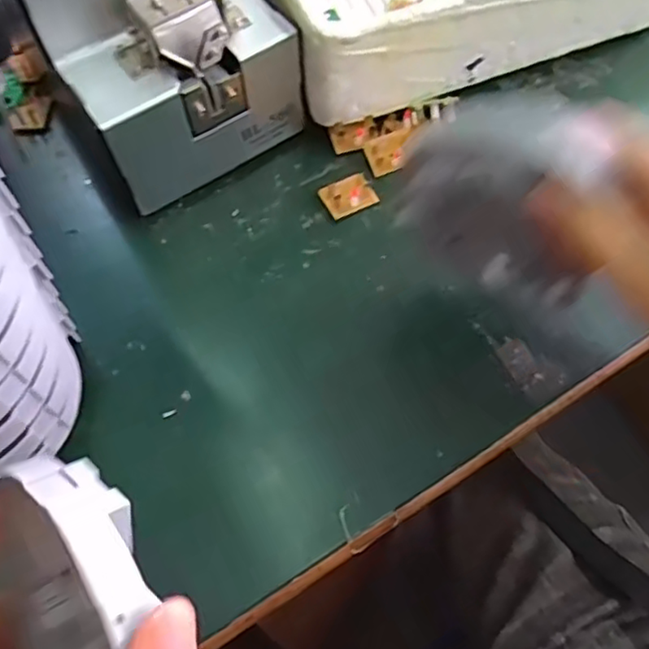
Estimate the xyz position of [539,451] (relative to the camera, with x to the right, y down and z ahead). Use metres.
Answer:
(0.196, 0.116, 0.578)

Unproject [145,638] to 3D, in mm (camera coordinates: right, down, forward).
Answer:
(-48, 83, 168)

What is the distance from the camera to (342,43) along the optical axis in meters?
0.340

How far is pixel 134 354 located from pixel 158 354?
0.047 ft

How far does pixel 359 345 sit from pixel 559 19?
0.238 meters

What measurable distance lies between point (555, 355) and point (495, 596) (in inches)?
9.77

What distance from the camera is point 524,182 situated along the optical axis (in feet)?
0.834

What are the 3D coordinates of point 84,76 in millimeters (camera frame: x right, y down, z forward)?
(-127, -131, 335)

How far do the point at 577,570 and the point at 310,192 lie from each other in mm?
349

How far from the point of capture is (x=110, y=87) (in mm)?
333

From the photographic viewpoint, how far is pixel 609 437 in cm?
110.9

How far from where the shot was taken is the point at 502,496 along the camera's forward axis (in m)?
0.532

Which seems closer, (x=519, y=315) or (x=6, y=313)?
(x=6, y=313)

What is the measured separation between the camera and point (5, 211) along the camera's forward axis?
0.260 metres

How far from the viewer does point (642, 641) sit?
0.443 m

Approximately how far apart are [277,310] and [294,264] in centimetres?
2.9

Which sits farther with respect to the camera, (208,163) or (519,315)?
(208,163)

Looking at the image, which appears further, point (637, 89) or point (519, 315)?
point (637, 89)

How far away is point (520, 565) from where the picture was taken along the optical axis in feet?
1.620

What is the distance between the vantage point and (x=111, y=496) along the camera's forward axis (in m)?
0.195

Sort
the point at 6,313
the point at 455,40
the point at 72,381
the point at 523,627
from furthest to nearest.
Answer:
the point at 523,627 > the point at 455,40 > the point at 72,381 > the point at 6,313

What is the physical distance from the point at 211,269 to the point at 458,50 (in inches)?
7.90

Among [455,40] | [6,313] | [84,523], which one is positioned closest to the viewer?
[84,523]
